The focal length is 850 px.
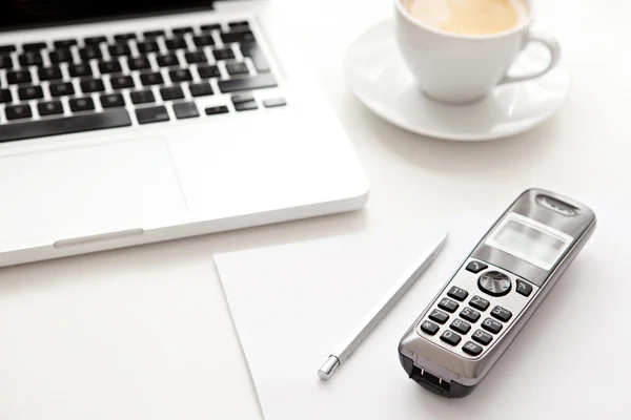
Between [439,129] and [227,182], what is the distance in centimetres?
16

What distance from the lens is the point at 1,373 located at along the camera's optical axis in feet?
1.48

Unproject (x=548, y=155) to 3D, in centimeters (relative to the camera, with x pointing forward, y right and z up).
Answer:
(62, 17, 4)

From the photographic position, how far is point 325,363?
46 cm

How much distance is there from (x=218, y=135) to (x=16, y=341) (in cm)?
20

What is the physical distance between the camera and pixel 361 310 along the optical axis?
19.5 inches

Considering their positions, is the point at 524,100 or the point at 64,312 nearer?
the point at 64,312

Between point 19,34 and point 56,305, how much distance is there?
0.86 feet

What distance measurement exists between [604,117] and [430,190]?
174 millimetres

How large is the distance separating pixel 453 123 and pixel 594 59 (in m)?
0.19

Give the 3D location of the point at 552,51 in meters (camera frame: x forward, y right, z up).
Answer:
(0.61, 0.17, 0.11)

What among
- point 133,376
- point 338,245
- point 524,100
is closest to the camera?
point 133,376

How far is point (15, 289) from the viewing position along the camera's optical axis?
0.50 meters

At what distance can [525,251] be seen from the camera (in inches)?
19.4

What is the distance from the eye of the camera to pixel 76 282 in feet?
1.65

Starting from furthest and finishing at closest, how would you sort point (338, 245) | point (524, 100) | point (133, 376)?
point (524, 100) → point (338, 245) → point (133, 376)

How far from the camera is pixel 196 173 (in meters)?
0.56

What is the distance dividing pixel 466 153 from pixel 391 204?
82mm

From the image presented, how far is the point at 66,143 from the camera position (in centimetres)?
57

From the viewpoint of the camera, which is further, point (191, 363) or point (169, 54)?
point (169, 54)

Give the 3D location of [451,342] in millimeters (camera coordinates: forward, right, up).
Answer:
(436, 70, -68)

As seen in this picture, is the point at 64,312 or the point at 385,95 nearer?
the point at 64,312

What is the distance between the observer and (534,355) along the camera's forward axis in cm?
48
